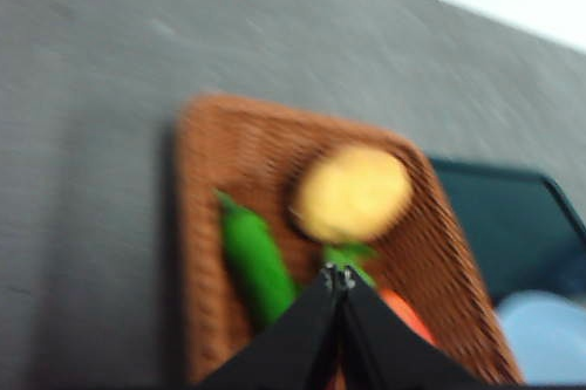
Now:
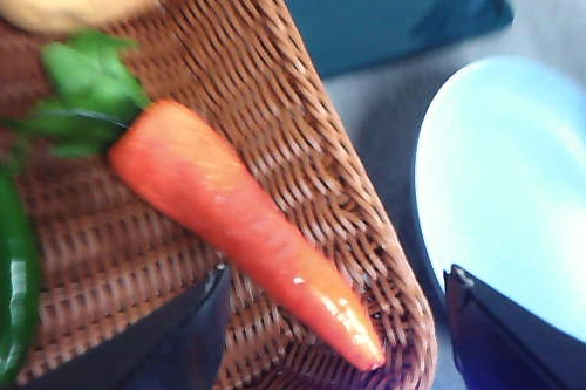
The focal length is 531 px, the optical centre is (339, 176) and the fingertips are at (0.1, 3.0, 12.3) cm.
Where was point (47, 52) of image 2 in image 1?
[322, 250]
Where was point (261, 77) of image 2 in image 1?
[447, 294]
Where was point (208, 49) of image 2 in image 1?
[408, 271]
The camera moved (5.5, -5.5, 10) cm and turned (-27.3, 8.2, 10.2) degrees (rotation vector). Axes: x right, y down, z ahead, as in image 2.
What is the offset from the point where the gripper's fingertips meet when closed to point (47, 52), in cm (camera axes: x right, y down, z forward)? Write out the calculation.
In image 1: (322, 250)
Lens distortion: small
Corrected for the turn = (322, 250) rotated by (27.3, -8.2, -10.2) degrees = (232, -1)
Disparity in x = 232 - 47 = 185 px
Pixels from centre = 232 - 339 = -107 px
Depth = (focal length * move right - pixels from centre * move ahead) / disparity = (531 * 5.5 - (-107) * 10) / 185 = (2920.5 - (-1070)) / 185 = 3990.5 / 185 = 21.6 cm
Right of the camera = (x - centre x) * depth / focal length = (47 - 339) * 21.6 / 531 = -11.9 cm
Down from the camera = (y - centre y) * depth / focal length = (52 - 176) * 21.6 / 531 = -5.0 cm
From the fingertips = (right, down, depth) - fingertips = (-11.9, -5.0, 21.6) - (0.1, 3.0, 12.3) = (-12.0, -8.0, 9.3) cm
Between the fingers? no
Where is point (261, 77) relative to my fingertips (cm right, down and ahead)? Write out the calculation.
In image 1: (447, 294)
Lens distortion: small
Corrected for the turn = (447, 294) rotated by (27.3, -8.2, -10.2) degrees = (366, 23)
Disparity in x = 366 - 261 = 105 px
Pixels from centre = 366 - 339 = 27 px
Depth = (focal length * move right - pixels from centre * move ahead) / disparity = (531 * 5.5 - 27 * 10) / 105 = (2920.5 - 270) / 105 = 2650.5 / 105 = 25.2 cm
Right of the camera = (x - centre x) * depth / focal length = (261 - 339) * 25.2 / 531 = -3.7 cm
Down from the camera = (y - centre y) * depth / focal length = (77 - 176) * 25.2 / 531 = -4.7 cm
From the fingertips = (right, down, depth) - fingertips = (-3.7, -4.7, 25.2) - (0.1, 3.0, 12.3) = (-3.8, -7.7, 12.9) cm
Between the fingers? no
